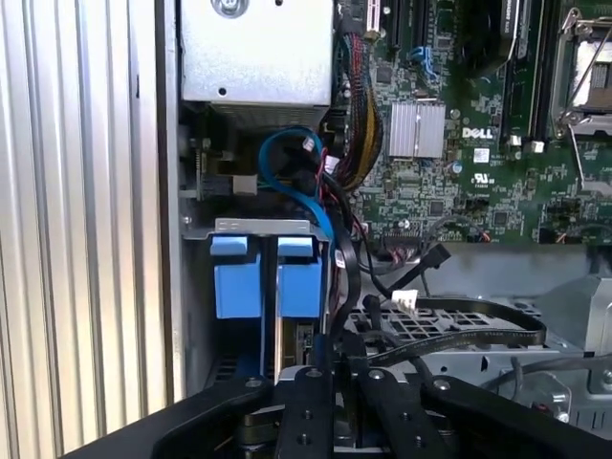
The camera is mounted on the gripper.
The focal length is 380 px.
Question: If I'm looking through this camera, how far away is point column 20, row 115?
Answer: 30.5 cm.

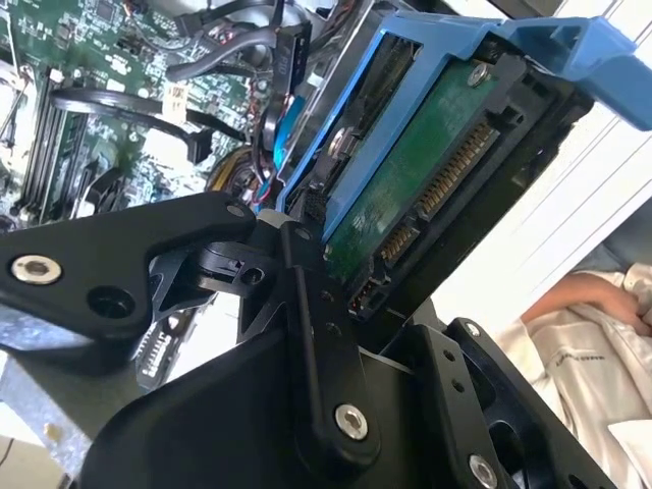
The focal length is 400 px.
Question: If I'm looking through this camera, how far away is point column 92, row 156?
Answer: 36.8 cm.

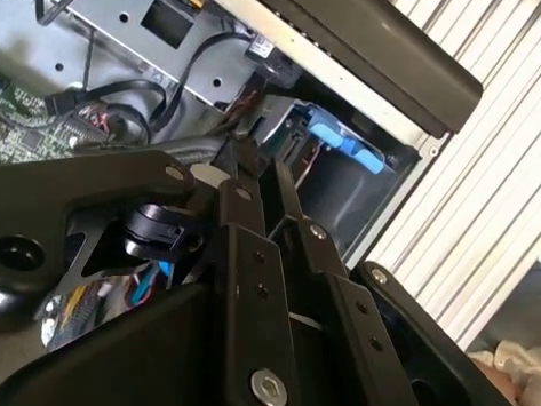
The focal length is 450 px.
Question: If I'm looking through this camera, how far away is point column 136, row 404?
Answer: 6.0 cm.

